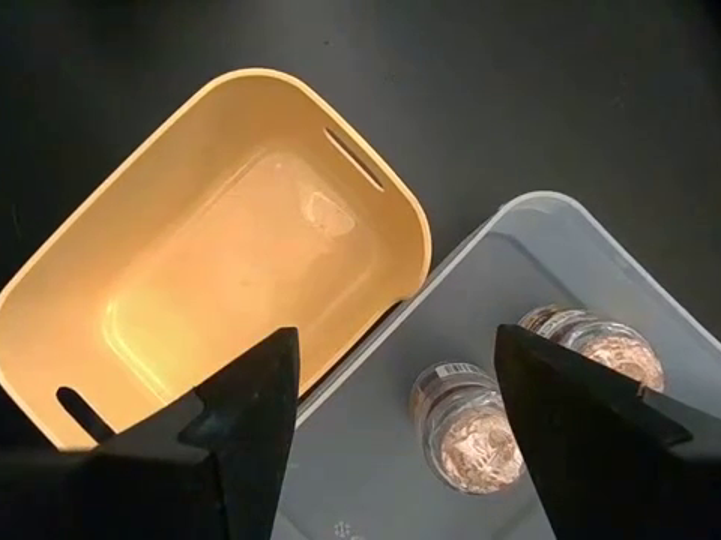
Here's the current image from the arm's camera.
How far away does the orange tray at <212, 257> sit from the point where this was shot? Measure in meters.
0.232
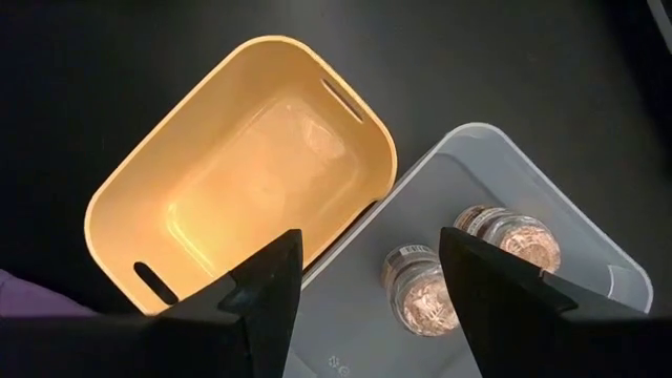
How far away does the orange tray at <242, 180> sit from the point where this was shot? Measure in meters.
0.233
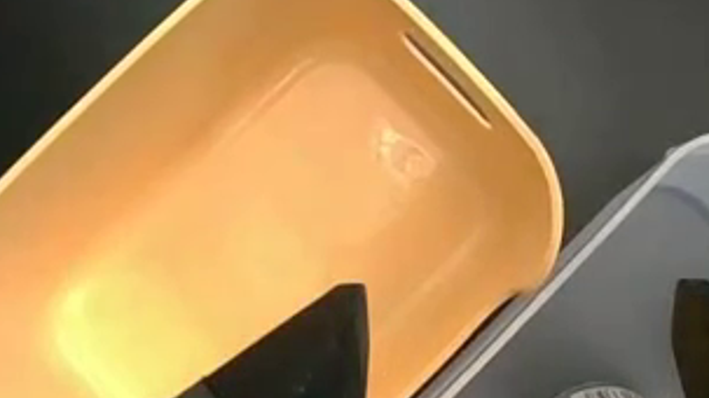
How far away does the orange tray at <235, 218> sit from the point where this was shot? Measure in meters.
0.244
